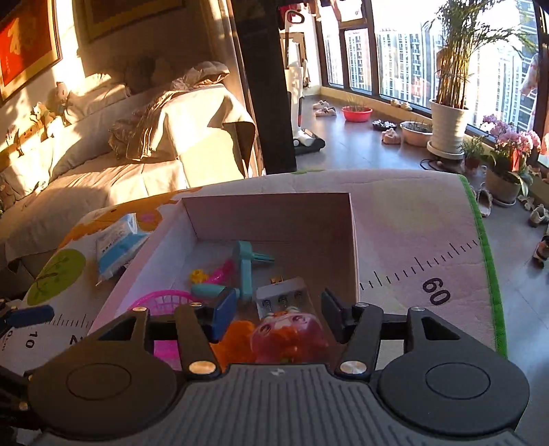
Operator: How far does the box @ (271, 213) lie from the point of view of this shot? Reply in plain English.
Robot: Maybe 274 mm.
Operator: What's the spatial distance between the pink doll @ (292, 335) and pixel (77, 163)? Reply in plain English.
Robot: Roughly 1697 mm.
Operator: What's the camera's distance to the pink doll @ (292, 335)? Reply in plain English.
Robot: Depth: 135 mm.
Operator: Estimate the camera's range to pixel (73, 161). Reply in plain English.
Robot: I'd say 1155 mm.
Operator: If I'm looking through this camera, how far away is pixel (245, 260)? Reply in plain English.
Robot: About 255 mm from the camera.
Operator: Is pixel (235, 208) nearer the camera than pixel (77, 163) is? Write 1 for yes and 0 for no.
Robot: 1
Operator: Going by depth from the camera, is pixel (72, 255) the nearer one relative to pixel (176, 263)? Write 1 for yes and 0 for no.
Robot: 0
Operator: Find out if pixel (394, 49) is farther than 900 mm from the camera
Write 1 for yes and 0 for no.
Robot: 1
